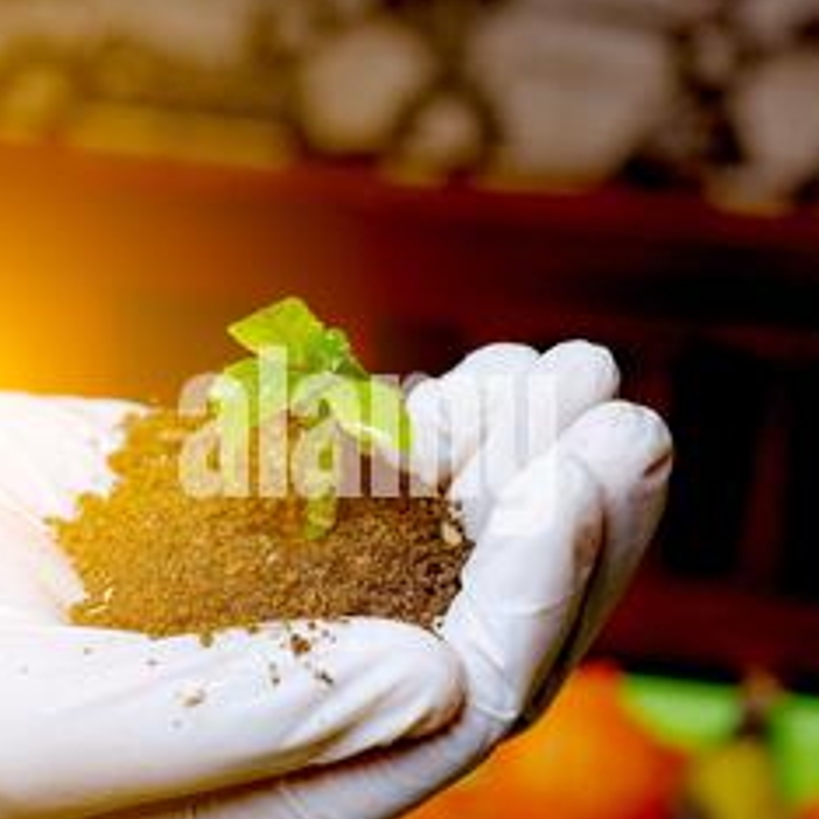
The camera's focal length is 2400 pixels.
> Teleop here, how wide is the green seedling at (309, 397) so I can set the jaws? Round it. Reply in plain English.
From the image, the width of the green seedling at (309, 397) is estimated at 4 centimetres.
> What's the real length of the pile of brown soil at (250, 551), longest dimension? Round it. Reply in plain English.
At full length, the pile of brown soil at (250, 551) measures close to 9 centimetres.
